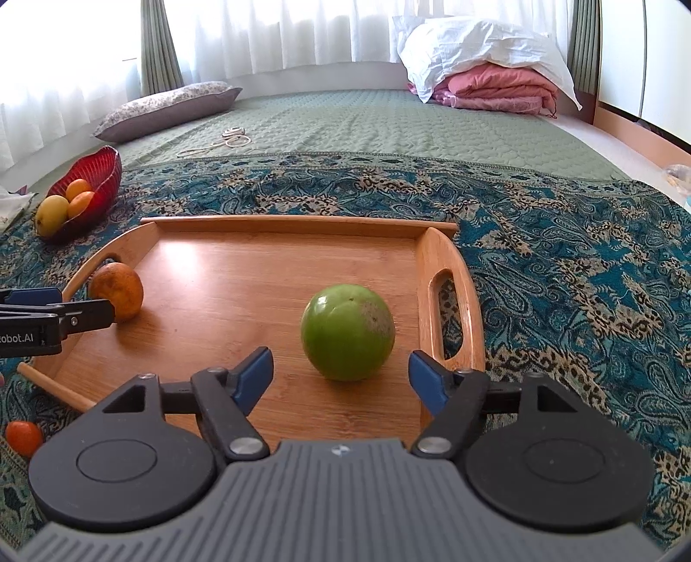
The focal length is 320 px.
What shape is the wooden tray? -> It is roughly rectangular, with curved handles at two ends.
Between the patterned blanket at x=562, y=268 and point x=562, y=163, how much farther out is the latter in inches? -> ~11.0 in
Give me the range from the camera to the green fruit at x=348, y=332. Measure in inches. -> ~6.8 in
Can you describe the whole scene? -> A gripper is held over a wooden tray with some fruit on it, set on a dark teal paisley cloth. Behind it is a bed-like surface with a pale green cover, pillows and folded pink bedding, in front of bright curtained windows. A red bowl of fruit sits on the left, and part of another black device reaches in from the left edge.
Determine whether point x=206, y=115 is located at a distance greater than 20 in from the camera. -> yep
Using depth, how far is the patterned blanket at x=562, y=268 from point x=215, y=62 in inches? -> ~70.9 in
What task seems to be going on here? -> Picking up or moving fruit with grippers
